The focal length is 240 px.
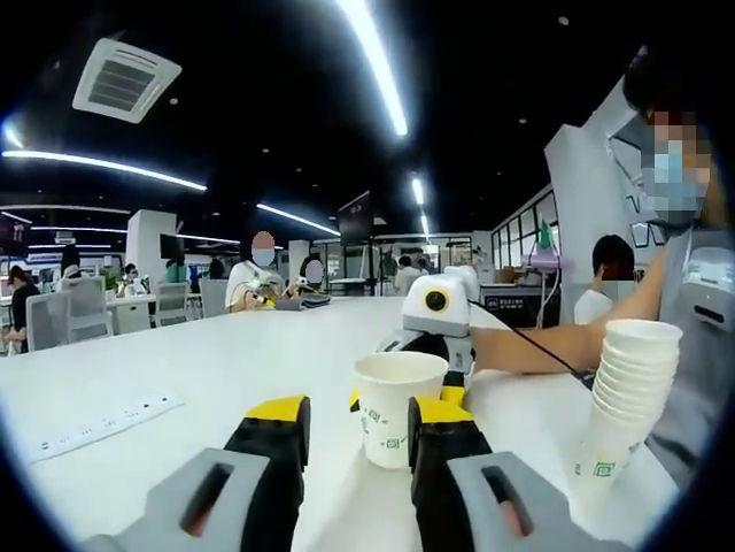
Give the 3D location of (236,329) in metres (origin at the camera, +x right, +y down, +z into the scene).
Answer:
(-0.438, 0.138, 0.732)

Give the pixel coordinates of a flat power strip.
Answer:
[105, 423]

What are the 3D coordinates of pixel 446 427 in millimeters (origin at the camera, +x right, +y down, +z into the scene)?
(32, 54, 81)

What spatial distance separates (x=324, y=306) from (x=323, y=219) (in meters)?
4.87

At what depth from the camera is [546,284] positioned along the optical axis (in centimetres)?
249.3

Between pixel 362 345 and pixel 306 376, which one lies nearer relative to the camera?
pixel 306 376

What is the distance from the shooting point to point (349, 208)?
1977 mm

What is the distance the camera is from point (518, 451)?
0.16 m

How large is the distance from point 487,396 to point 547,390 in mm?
102

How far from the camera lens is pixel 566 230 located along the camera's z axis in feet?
7.01

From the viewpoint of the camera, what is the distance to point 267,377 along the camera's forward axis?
375 mm

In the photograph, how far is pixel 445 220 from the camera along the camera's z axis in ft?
18.61

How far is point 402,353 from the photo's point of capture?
0.20 metres

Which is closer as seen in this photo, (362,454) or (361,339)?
(362,454)

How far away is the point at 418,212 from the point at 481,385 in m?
5.84

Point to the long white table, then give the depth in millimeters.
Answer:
(207, 368), 380 millimeters

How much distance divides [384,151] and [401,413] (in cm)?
376.0

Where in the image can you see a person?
(701, 299)

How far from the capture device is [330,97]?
199.3 centimetres

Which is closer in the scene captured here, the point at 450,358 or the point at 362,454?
the point at 362,454
